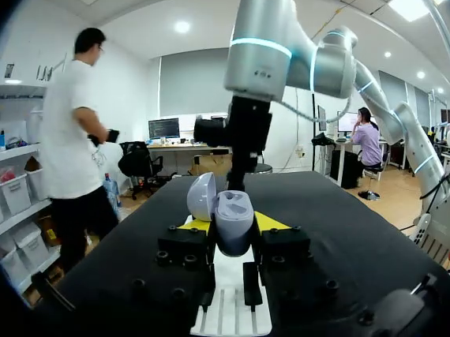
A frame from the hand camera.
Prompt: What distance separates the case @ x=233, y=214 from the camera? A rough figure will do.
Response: about 0.10 metres

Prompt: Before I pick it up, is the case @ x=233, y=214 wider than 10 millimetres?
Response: yes

